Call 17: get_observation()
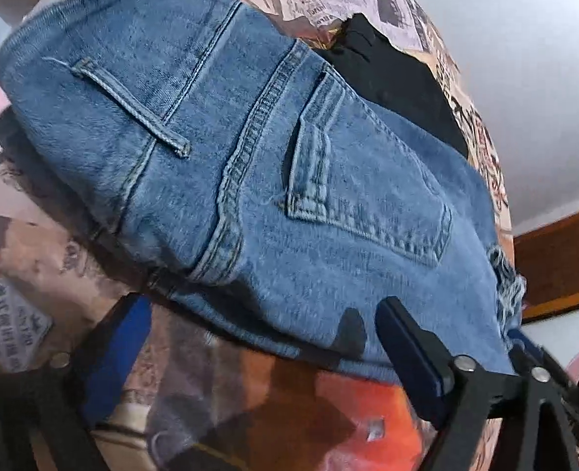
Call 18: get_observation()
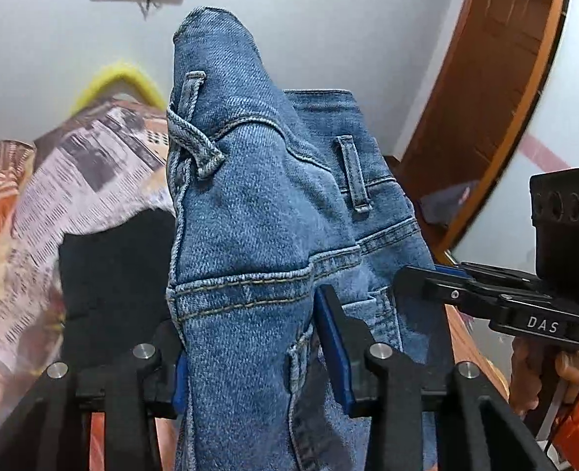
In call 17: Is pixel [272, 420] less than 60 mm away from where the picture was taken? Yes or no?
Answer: No.
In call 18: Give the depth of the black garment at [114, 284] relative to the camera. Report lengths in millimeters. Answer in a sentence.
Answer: The z-distance from the camera to the black garment at [114, 284] is 350 mm.
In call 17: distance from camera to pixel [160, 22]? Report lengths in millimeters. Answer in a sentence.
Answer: The camera sees pixel [160, 22] at a depth of 110 mm.
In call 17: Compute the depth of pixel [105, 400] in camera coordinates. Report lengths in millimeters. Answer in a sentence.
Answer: From the lens, pixel [105, 400] is about 60 mm away.
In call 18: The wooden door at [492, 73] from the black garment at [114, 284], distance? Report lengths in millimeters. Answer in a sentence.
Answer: The 3D distance between the wooden door at [492, 73] and the black garment at [114, 284] comes to 2400 mm.
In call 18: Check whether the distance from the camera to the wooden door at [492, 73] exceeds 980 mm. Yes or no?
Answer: Yes.
